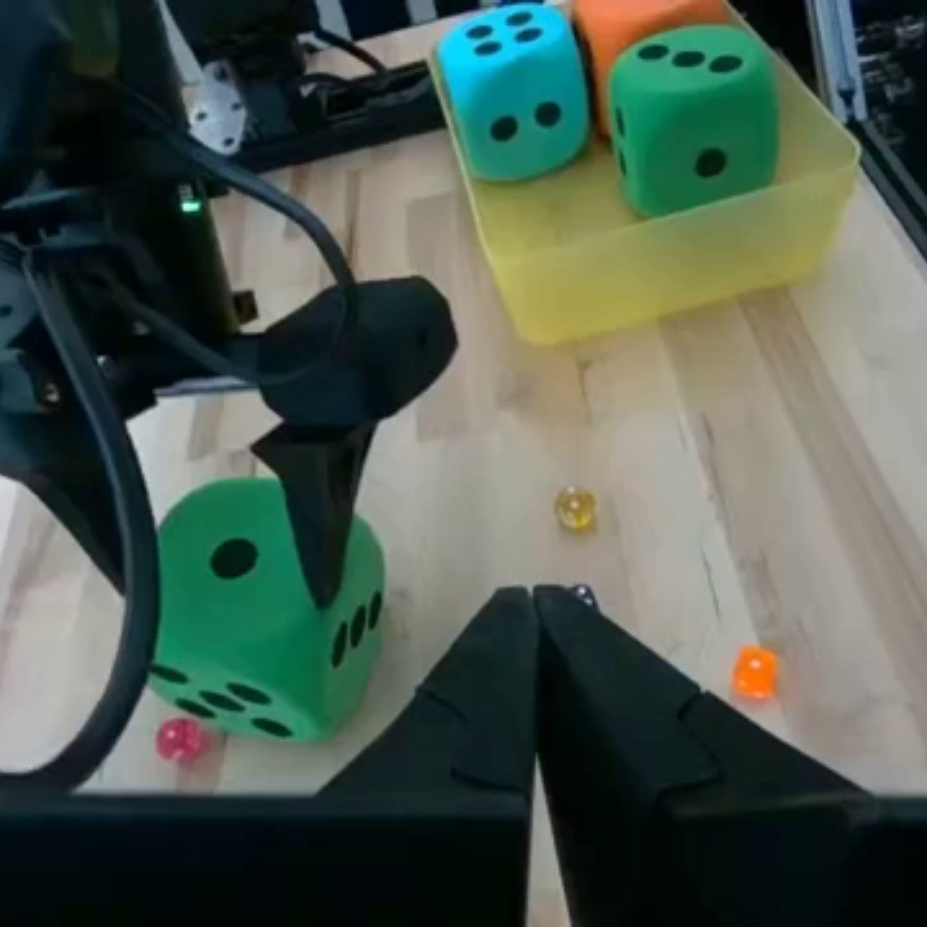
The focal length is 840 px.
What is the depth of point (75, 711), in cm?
37.5
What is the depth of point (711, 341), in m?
0.429
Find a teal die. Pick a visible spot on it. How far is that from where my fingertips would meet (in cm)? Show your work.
Where the fingertips would meet: pixel (535, 617), depth ≈ 11.0 cm
Teal die: pixel (511, 60), depth ≈ 49.1 cm
Ahead = object depth - fingertip depth = 49.1 - 11.0 = 38.1 cm
Right of the fingertips ≈ 2.1 cm
Down from the fingertips ≈ -26.2 cm
Straight-line distance = sqrt(ahead^2 + right^2 + down^2) = sqrt(38.1^2 + 2.1^2 + (-26.2)^2) = 46.3 cm
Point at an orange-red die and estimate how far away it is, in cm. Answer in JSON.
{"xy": [755, 660], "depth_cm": 31.0}
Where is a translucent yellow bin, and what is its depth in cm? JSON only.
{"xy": [601, 269], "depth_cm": 41.5}
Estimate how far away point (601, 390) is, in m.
0.425
